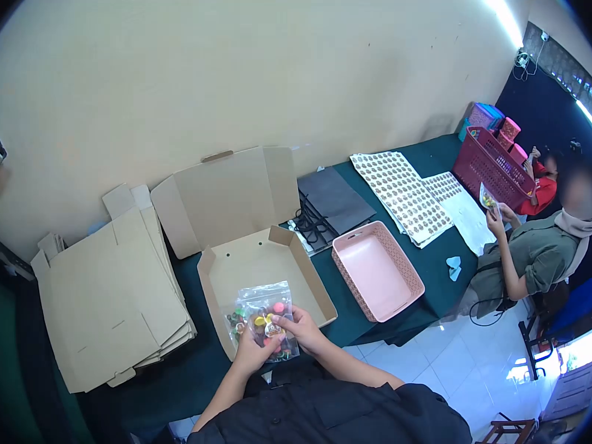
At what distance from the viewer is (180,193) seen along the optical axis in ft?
2.097

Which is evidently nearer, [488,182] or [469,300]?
[469,300]

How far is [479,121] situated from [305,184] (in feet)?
5.346

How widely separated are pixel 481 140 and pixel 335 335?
1.588 m

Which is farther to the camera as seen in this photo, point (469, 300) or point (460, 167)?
point (460, 167)

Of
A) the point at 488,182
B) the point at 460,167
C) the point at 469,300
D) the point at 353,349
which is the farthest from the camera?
the point at 353,349

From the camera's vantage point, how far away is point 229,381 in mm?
341

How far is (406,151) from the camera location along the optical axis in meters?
1.224

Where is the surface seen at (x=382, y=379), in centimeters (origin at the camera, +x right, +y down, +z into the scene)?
(17.2, 30.7, 34.0)

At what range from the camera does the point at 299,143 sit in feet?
2.757

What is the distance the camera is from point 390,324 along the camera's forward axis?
703 millimetres

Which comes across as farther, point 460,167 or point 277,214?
point 460,167

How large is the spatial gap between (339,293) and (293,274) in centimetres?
17.1

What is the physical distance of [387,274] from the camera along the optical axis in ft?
2.588

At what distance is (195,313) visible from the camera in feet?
1.824

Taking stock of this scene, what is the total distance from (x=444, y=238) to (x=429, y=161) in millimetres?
609

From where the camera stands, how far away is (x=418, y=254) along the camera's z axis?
0.800 meters

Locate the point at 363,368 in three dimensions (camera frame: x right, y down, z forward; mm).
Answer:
(133, 284, 360)

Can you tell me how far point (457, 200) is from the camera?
40.67 inches

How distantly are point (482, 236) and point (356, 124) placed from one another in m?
0.885

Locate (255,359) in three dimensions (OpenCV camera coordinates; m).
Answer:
(-0.075, 0.257, 0.363)

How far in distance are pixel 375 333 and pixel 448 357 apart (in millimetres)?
1415

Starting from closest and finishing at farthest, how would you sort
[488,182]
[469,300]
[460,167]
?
[469,300] → [488,182] → [460,167]
